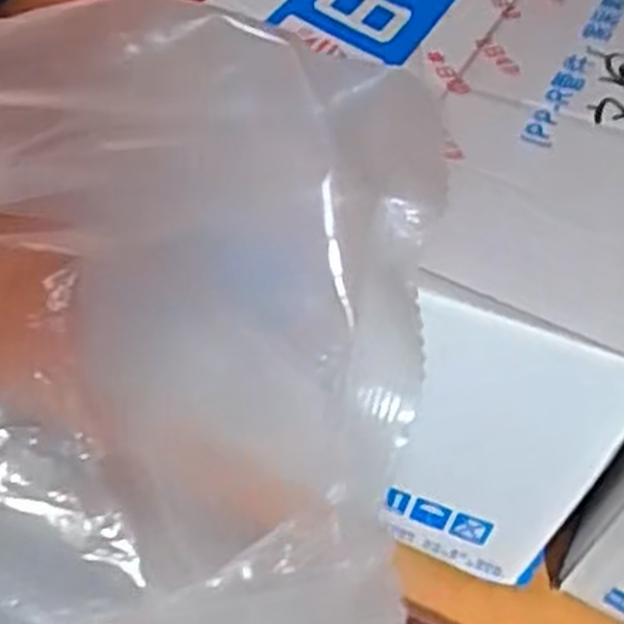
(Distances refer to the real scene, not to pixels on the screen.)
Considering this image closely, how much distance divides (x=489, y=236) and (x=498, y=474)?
0.261 ft

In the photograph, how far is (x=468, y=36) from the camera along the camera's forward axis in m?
0.383

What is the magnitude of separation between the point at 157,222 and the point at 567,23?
0.274 metres

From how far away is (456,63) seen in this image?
0.371m

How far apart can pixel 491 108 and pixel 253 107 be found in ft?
0.693

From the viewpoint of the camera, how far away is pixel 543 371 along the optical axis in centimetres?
28.7

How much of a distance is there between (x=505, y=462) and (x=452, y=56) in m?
0.159

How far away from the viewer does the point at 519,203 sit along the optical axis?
1.056ft

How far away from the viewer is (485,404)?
302 mm

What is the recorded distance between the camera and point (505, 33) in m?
0.386

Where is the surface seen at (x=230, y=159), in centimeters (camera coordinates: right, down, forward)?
(-1.5, -2.7, 16.5)

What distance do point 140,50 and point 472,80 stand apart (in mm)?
240

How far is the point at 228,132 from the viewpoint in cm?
16.1

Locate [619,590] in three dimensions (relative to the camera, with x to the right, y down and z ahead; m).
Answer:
(0.107, 0.098, 0.358)

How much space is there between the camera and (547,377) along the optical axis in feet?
0.945

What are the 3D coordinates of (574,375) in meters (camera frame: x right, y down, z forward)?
(0.074, 0.018, 0.285)

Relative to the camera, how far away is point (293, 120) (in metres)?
0.163
